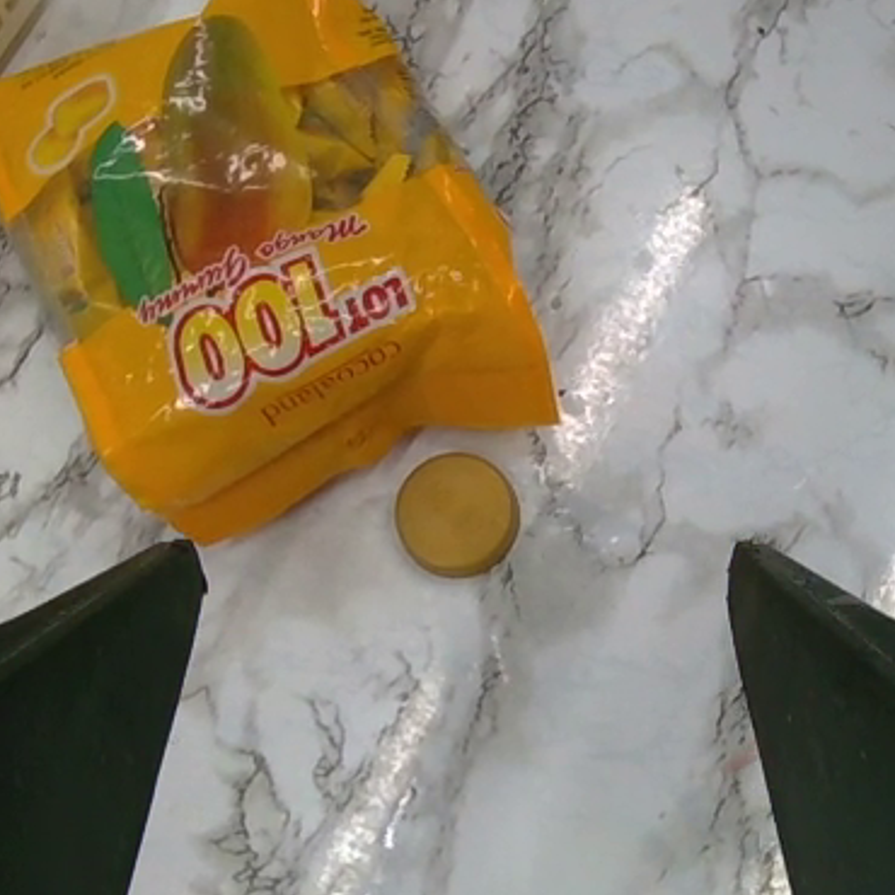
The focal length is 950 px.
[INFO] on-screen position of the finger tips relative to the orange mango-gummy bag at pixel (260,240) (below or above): below
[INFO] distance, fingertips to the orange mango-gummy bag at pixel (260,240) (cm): 15
